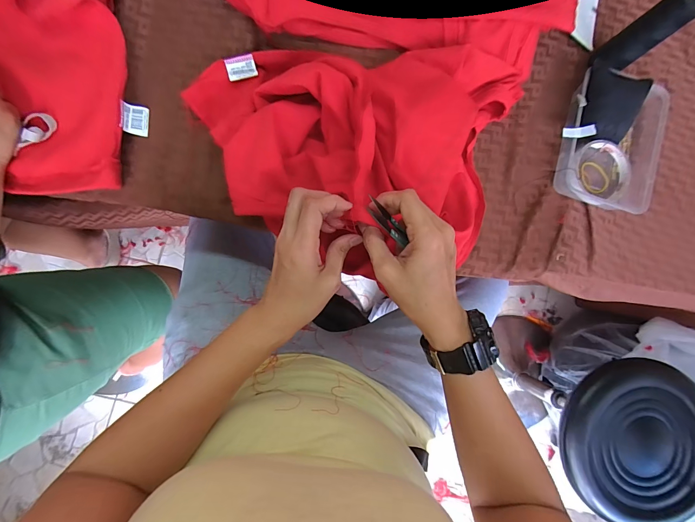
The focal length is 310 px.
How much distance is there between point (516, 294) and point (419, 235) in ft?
3.169

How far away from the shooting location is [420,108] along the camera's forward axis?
0.352m

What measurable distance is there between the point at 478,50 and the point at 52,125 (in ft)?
1.623

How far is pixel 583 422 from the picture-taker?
2.023ft

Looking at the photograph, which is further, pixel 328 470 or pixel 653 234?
pixel 653 234

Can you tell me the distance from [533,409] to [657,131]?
95.1 cm

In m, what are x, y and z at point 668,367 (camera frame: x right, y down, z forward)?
(0.630, 0.210, 0.616)

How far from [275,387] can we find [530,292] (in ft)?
3.236

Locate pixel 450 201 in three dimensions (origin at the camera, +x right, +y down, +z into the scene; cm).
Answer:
(12.5, -7.3, 38.1)

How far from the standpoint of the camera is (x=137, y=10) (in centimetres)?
36.8

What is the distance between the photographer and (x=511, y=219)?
1.385ft

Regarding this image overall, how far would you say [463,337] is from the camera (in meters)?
0.284

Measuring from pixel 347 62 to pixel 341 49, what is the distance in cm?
7.1

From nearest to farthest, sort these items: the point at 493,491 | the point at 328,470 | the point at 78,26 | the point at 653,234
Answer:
the point at 328,470, the point at 493,491, the point at 78,26, the point at 653,234

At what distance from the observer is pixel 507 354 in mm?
1036

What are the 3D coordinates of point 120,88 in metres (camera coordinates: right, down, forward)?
(-0.249, -0.189, 0.345)

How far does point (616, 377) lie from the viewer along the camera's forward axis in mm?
608

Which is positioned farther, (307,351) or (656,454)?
(656,454)

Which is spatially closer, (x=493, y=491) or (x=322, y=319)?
(x=493, y=491)

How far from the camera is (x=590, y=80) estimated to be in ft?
1.313

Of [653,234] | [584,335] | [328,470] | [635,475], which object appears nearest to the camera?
[328,470]

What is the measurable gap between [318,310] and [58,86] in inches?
15.17

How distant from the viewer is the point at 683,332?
0.784m
